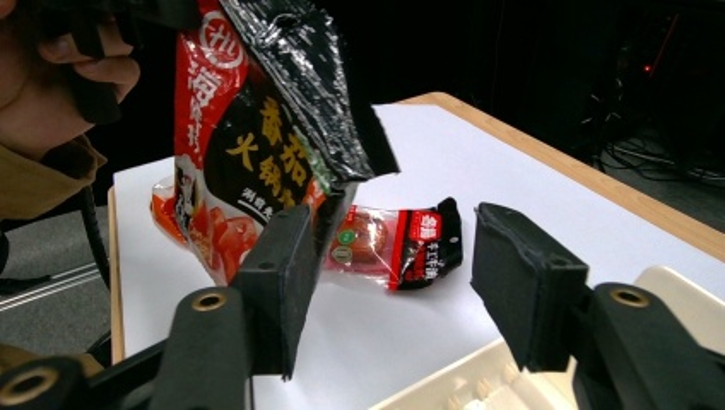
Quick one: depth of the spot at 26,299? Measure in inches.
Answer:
~46.5 in
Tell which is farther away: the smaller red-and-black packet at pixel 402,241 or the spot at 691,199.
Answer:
the spot at 691,199
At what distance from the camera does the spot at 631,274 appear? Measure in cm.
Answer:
~34.2 cm
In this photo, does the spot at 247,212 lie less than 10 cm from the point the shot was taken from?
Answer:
no
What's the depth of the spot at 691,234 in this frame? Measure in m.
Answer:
~0.395 m
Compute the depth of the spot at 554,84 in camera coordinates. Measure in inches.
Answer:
~56.7 in
